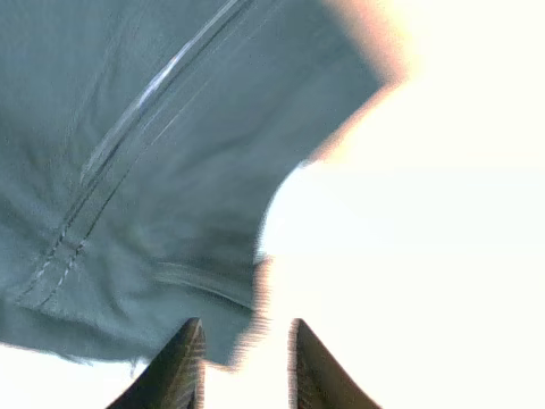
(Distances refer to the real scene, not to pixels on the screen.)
Straight-line distance, pixel (224, 253) to pixel (288, 205)?
Answer:
Roughly 6.4 cm
Measured from the camera, is pixel (315, 242) farther than pixel (125, 314)? Yes or no?
Answer:
Yes
Need the farther of pixel (536, 310) and pixel (288, 205) from the camera.
Answer:
Pixel (536, 310)
Which is closest to the camera between pixel (513, 235) and pixel (117, 373)?
Answer:
Pixel (117, 373)
how far away is pixel (224, 253) from the camera in this shot
Answer:
Roughly 27.4 cm
If I drew a straight line from pixel (513, 235) to pixel (536, 310), how long would it be?
Answer:
Roughly 9.7 cm
